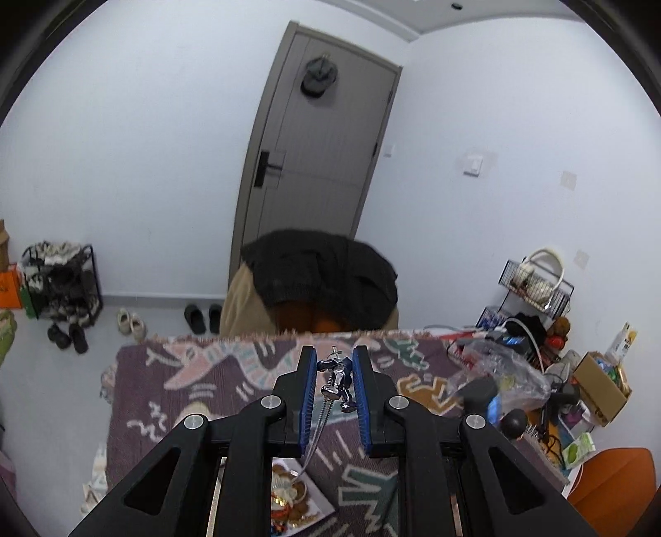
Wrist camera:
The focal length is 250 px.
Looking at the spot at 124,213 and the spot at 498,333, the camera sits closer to the spot at 498,333.
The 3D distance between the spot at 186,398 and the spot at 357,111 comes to 70 inches.
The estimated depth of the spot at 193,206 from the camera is 52 inches.
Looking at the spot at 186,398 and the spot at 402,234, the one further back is the spot at 402,234.
